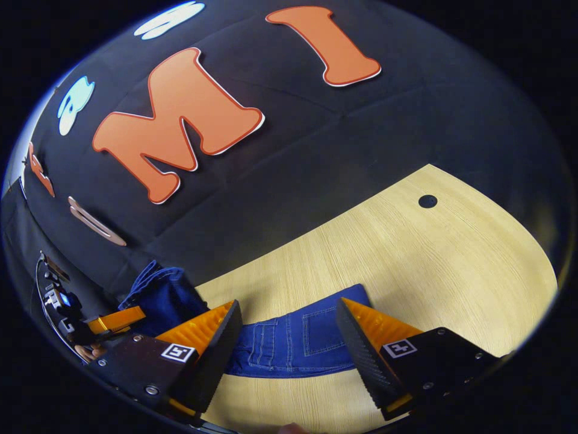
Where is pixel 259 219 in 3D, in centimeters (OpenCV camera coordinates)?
(-8.0, 0.8, 51.2)

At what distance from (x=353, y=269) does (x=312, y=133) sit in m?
0.355

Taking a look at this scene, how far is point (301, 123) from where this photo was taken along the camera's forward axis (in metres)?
0.357

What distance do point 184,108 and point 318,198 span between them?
40.5cm

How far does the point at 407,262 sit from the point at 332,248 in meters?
0.208

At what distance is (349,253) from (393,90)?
0.483 metres

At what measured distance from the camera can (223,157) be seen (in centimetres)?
37.5

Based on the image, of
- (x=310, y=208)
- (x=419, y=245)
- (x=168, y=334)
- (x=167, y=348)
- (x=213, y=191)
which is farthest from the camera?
(x=310, y=208)

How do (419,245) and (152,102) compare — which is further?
(419,245)

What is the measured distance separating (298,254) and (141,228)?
0.485 metres

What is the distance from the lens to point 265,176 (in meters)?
0.428

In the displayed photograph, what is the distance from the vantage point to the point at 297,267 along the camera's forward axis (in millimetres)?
518

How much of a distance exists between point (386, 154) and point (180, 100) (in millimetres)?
503

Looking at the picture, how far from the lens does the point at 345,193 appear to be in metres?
0.511

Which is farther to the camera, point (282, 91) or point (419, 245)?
point (419, 245)

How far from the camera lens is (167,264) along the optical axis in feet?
1.909

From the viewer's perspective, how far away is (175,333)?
8.4cm

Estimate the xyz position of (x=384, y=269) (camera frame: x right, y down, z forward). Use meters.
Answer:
(0.207, 0.126, 0.367)

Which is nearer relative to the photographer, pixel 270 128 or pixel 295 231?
pixel 270 128

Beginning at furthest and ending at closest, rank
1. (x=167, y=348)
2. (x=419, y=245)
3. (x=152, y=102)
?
(x=419, y=245) → (x=152, y=102) → (x=167, y=348)

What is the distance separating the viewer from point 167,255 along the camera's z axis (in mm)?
550

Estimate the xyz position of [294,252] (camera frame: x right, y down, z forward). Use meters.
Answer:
(0.017, 0.120, 0.561)

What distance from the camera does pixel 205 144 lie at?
0.344 m
